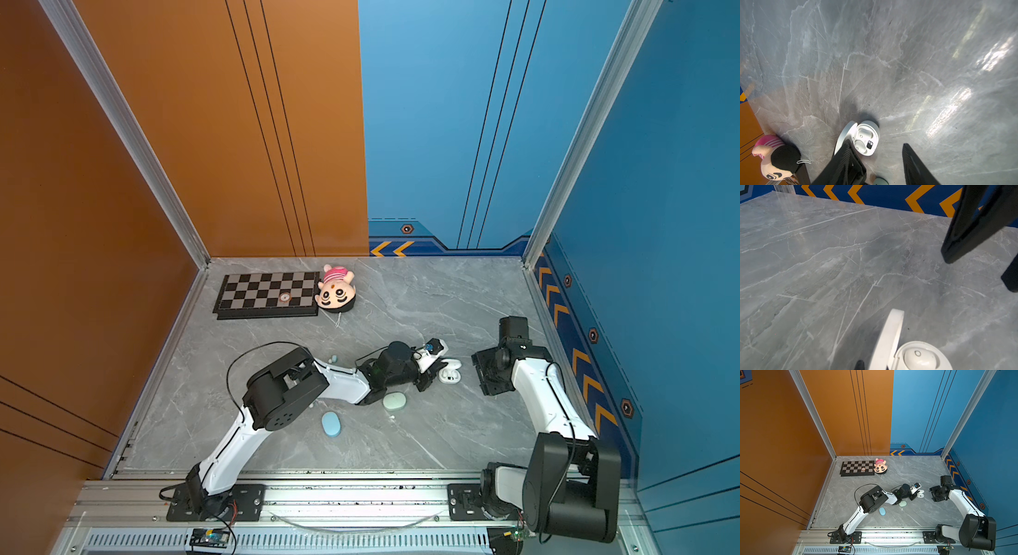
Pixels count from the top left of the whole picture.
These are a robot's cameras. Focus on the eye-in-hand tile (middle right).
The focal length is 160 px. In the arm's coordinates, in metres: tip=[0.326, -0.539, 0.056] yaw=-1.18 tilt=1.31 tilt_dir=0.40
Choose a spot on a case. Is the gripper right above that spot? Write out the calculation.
Case: pixel (948, 366)
Spot straight below the gripper: (870, 369)
Gap right in the picture ≈ 0.055 m
Gap up in the picture ≈ 0.007 m
Picture right, in the arm's axes = (cos(yaw), sin(yaw)) = (cos(-1.18), sin(-1.18)) = (0.381, -0.925)
Picture up, in the arm's axes = (-sin(yaw), cos(yaw)) = (0.925, 0.381)
Move = gap right * picture right + gap up * picture up = 0.055 * (0.381, -0.925) + 0.007 * (0.925, 0.381) = (0.027, -0.048) m
Goal = tip + move = (0.326, -0.539) + (0.027, -0.048) = (0.353, -0.587) m
Length of the move = sqrt(0.027^2 + (-0.048)^2) = 0.055 m
Lined up (within 0.02 m)? 0.055 >= 0.02, so no
